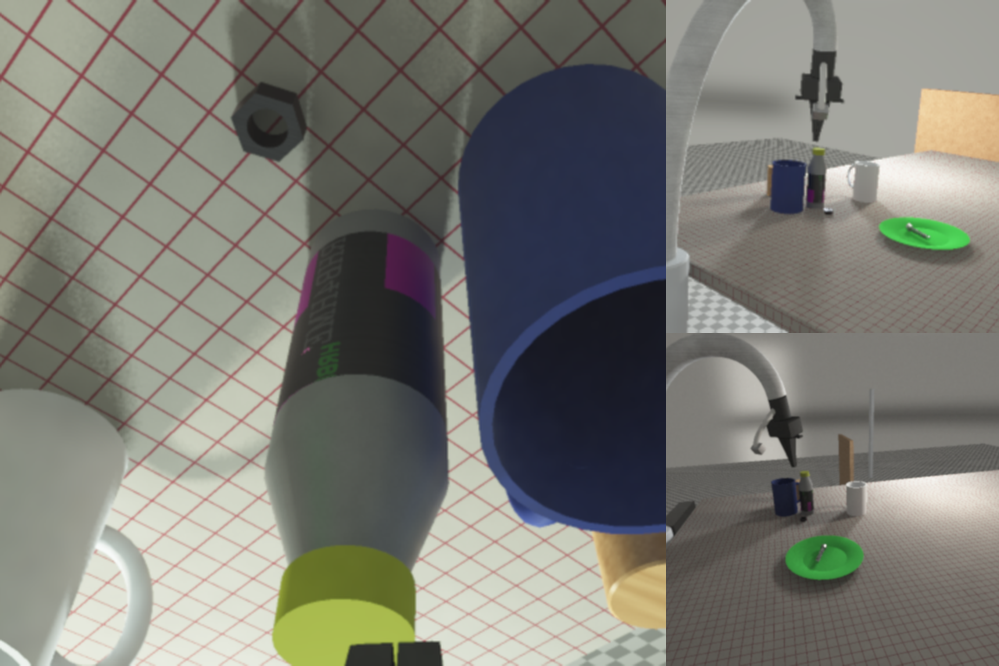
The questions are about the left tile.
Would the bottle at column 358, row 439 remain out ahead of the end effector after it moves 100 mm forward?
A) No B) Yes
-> A
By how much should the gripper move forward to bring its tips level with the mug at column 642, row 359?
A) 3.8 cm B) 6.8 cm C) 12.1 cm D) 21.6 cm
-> C
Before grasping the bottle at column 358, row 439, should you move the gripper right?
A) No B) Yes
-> A
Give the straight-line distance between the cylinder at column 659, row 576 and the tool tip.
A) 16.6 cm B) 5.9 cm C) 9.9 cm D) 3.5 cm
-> A
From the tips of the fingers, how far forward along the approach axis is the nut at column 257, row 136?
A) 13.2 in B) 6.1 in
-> B
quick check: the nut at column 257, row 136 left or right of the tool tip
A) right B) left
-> B
